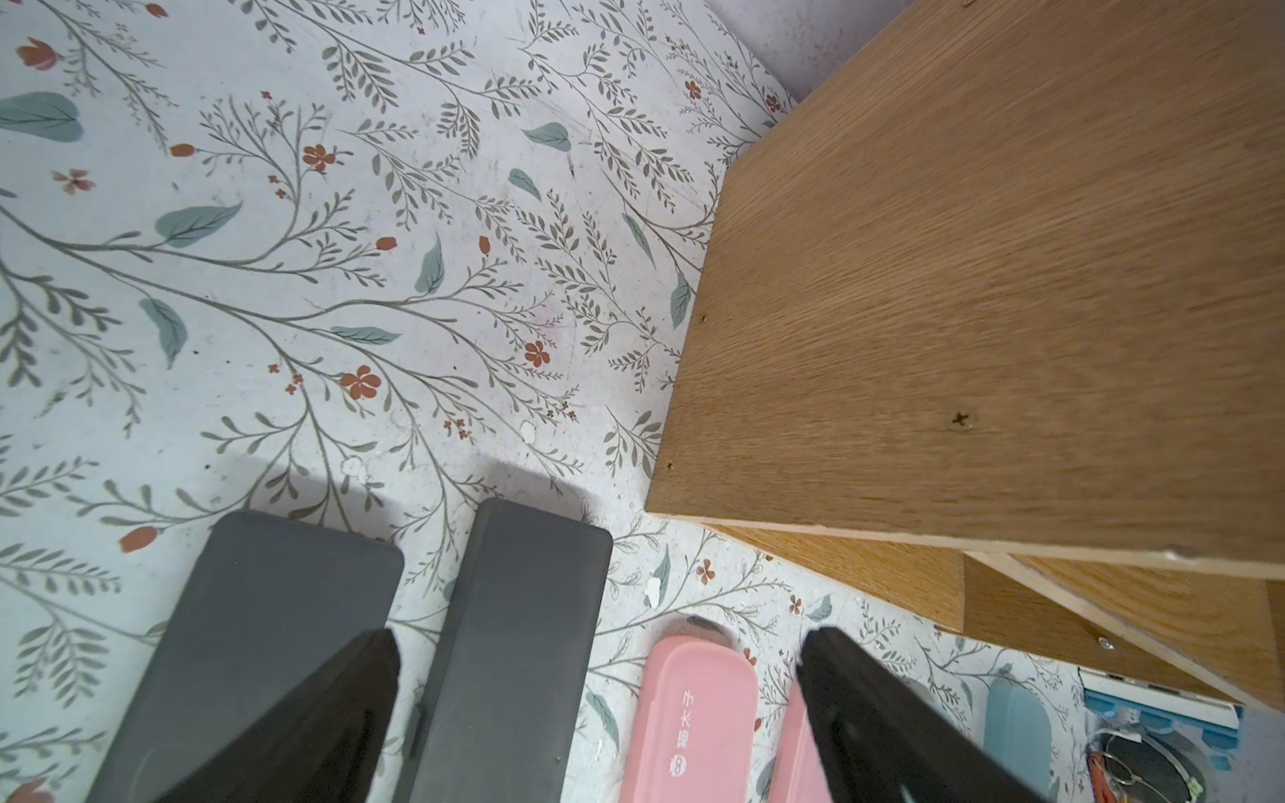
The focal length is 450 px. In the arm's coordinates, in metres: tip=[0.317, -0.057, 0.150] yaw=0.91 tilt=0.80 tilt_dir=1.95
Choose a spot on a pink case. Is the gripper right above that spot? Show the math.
Pink case: at (698, 698)
Going straight down, the gripper lands at: (488, 570)
Offset right in the picture ≈ 0.120 m
Offset up in the picture ≈ -0.073 m
Picture right, in the arm's axes = (cos(yaw), sin(yaw)) = (cos(0.91), sin(0.91)) = (0.614, 0.790)
Picture up, in the arm's axes = (-sin(yaw), cos(yaw)) = (-0.790, 0.614)
Move = offset right × picture right + offset up × picture up = 0.120 × (0.614, 0.790) + (-0.073) × (-0.790, 0.614) = (0.131, 0.050) m
Target = tip + move = (0.317, -0.057) + (0.131, 0.050) = (0.448, -0.007) m
Distance to move = √(0.131² + 0.050²) = 0.140 m
Lined up (within 0.02 m)? 0.140 ≥ 0.02, so no
